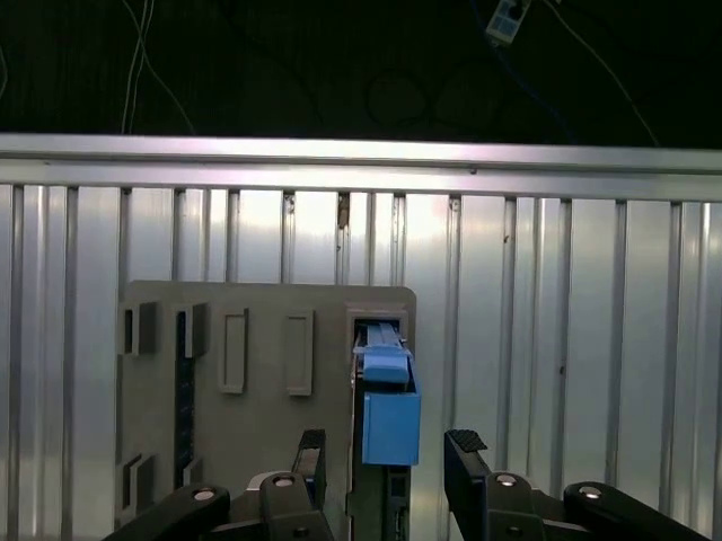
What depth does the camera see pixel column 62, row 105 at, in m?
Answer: 1.169 meters, roughly.
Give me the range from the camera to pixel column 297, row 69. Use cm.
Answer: That's 115.2 centimeters.
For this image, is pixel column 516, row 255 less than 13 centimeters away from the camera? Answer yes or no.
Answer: no
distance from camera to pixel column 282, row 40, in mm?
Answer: Estimated at 1151 millimeters.
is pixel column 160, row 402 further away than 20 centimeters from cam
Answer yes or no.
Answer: yes
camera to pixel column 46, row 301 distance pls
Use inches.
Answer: 12.9 inches from the camera.
